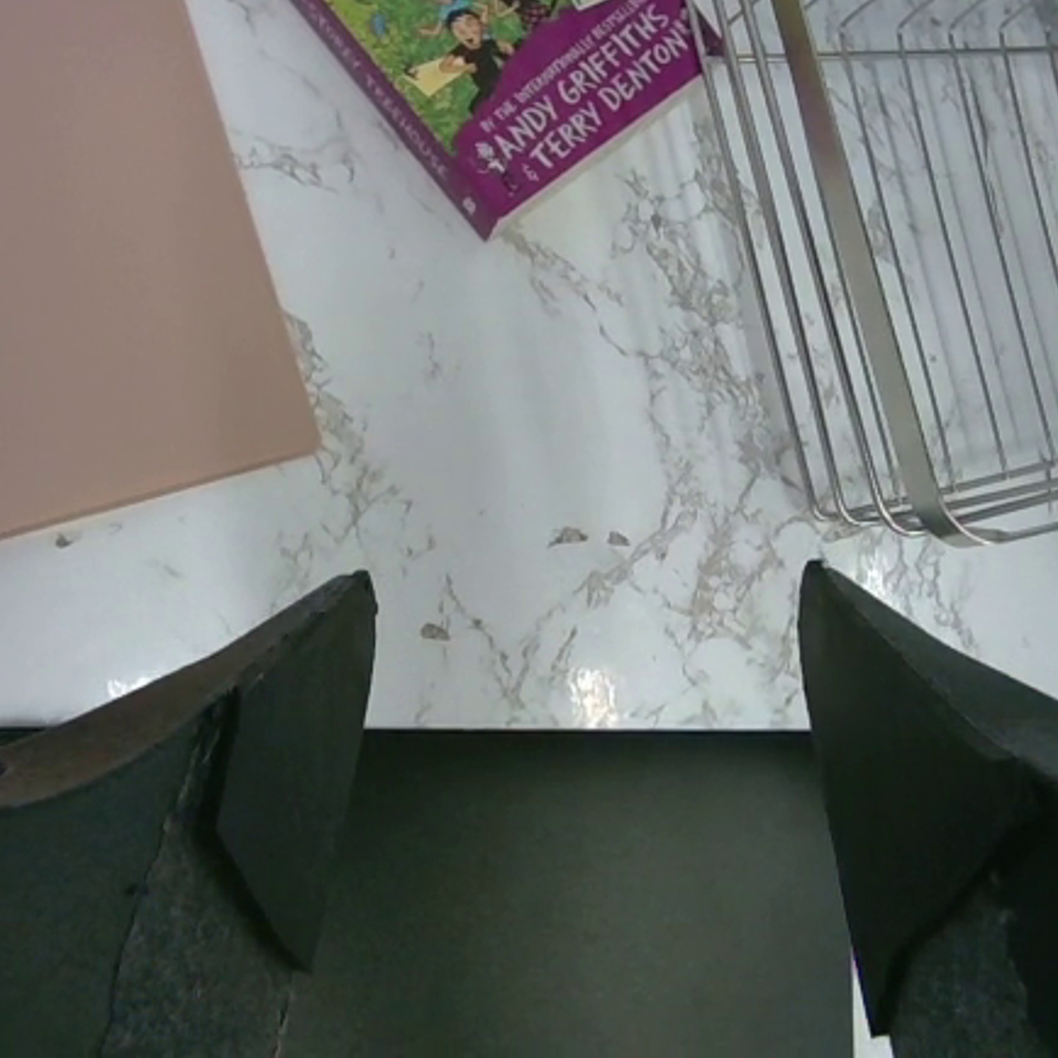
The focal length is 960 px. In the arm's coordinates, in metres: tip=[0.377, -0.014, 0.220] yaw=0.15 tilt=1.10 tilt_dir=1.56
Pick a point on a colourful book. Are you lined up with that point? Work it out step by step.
Colourful book: pixel (513, 23)
Spot straight below the gripper: (414, 636)
Error right in the picture ≈ 0.025 m
Error up in the picture ≈ 0.231 m
Picture right, in the arm's axes = (cos(yaw), sin(yaw)) = (cos(0.15), sin(0.15)) = (0.989, 0.149)
Picture up, in the arm's axes = (-sin(yaw), cos(yaw)) = (-0.149, 0.989)
Move = error right × picture right + error up × picture up = 0.025 × (0.989, 0.149) + 0.231 × (-0.149, 0.989) = (-0.010, 0.232) m
Goal = tip + move = (0.377, -0.014) + (-0.010, 0.232) = (0.367, 0.218) m
Distance to move = √((-0.010)² + 0.232²) = 0.232 m
Lined up (within 0.02 m)? 0.232 ≥ 0.02, so no
